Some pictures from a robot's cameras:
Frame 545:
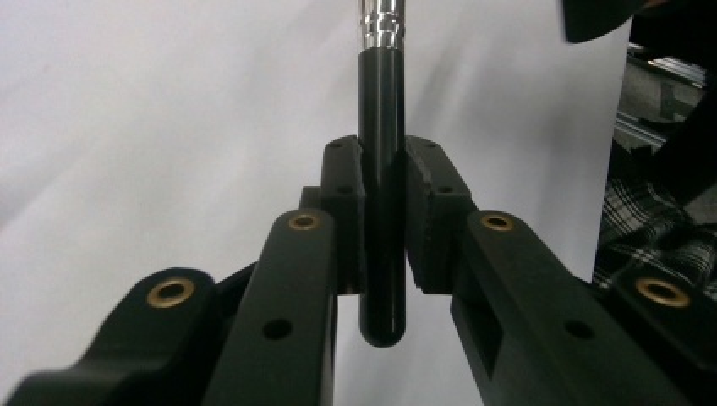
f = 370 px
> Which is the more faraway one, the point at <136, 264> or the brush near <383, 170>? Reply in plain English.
The point at <136, 264> is farther.
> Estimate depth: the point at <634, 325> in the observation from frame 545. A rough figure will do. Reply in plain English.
The camera is 2 inches from the point at <634, 325> in the observation from frame 545.
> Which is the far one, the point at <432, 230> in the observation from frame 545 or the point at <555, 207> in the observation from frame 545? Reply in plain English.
The point at <555, 207> in the observation from frame 545 is the farther one.
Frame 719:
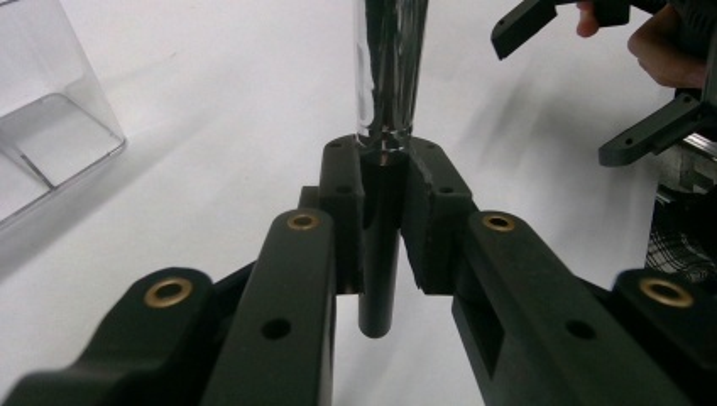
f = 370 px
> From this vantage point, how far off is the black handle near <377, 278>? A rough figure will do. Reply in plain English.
5 inches from the camera.
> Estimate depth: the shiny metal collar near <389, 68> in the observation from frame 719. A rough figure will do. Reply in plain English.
It's about 4 inches away.
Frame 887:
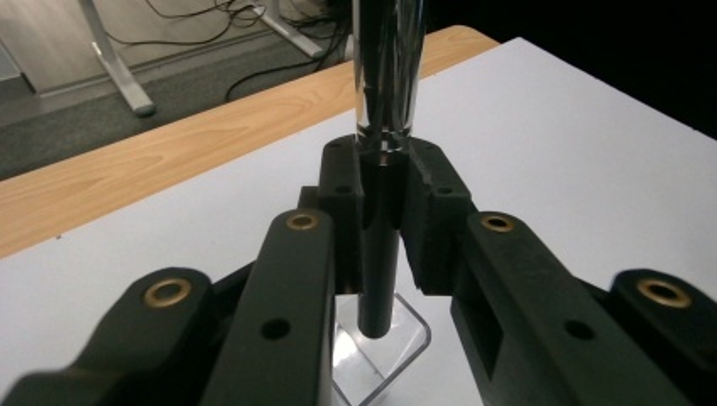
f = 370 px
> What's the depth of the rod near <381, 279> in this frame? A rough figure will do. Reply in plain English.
That's 5 inches.
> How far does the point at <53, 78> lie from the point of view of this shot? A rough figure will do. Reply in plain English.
The camera is 53 inches from the point at <53, 78>.
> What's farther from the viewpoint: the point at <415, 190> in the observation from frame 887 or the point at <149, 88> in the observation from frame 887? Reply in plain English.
I'd go with the point at <149, 88> in the observation from frame 887.
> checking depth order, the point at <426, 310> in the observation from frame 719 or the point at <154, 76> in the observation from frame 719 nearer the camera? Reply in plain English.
Pretty sure it's the point at <426, 310> in the observation from frame 719.
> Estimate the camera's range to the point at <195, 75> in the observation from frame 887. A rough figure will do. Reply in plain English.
Close to 60 inches.
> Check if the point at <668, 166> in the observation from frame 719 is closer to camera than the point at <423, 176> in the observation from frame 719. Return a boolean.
false
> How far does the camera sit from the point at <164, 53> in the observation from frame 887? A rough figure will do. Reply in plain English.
That's 62 inches.
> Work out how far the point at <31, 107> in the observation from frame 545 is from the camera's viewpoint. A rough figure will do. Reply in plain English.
The depth is 8 inches.
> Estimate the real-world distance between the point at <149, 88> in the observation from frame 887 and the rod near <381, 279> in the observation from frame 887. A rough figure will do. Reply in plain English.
Somewhere around 64 inches.
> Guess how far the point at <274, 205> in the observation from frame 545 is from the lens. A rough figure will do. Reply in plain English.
I'd estimate 8 inches.
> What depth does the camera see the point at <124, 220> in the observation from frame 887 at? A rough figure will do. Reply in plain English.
The camera is 10 inches from the point at <124, 220> in the observation from frame 887.
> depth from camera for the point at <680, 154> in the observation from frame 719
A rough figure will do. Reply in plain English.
I'd estimate 50 inches.
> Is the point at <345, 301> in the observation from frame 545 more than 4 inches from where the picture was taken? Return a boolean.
true
